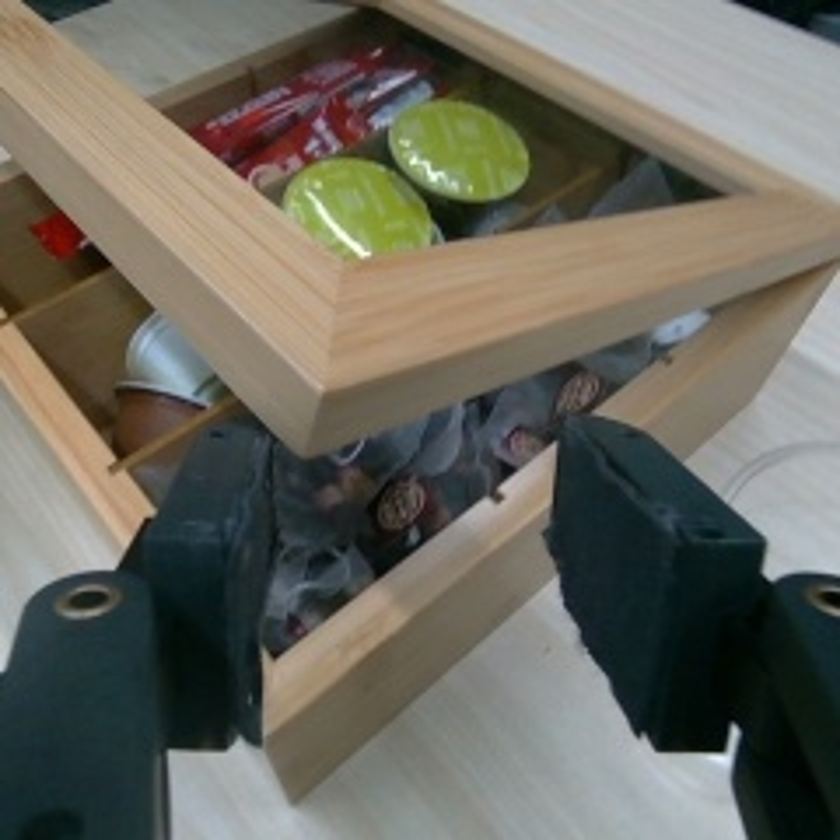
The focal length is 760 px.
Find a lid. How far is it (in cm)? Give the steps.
Location: (460, 152)
Endpoints: (394, 129), (527, 173)
Span in pixels = √((527 − 394)² + (173 − 129)²) = 140 px
Real span ≈ 5.1 cm
Depth = focal length × real span / span in pixels = 760 × 5.1 / 140 = 27.7 cm
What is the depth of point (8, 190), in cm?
27.5
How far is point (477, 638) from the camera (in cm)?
23.7
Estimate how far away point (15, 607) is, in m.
0.26
